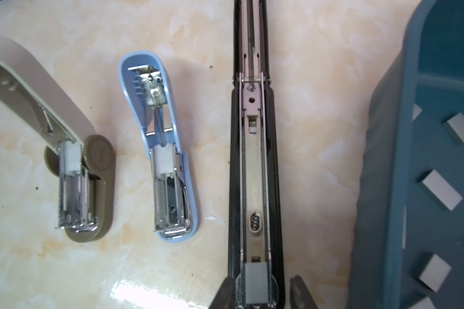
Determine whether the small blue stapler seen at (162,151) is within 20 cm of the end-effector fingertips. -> yep
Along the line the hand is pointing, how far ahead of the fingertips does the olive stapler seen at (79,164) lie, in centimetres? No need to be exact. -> 6 cm
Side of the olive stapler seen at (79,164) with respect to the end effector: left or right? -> left
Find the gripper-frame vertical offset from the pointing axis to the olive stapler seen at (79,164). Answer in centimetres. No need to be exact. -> 3 cm up
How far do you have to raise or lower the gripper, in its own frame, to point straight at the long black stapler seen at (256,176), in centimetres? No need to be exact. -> 3 cm up
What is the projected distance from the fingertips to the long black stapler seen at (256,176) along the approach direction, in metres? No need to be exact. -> 0.05 m
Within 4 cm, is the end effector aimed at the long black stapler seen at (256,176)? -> yep
